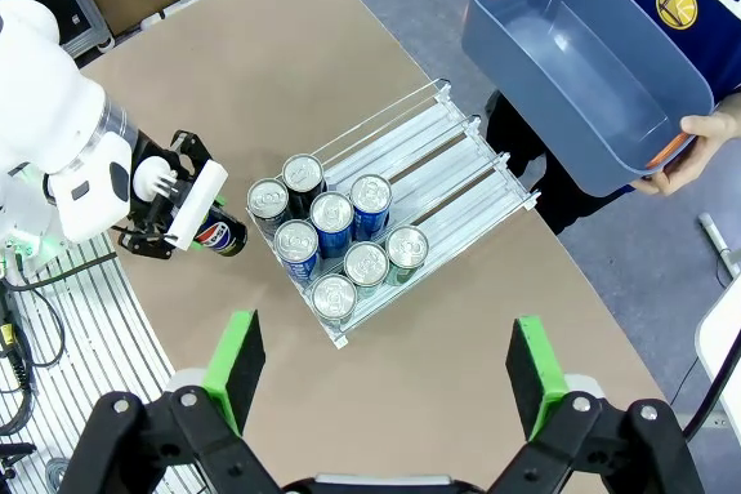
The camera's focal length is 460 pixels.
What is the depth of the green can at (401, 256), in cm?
53.5
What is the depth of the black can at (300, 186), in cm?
57.2
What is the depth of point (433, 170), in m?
0.722
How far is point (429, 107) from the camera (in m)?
0.760
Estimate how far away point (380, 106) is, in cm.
76.0
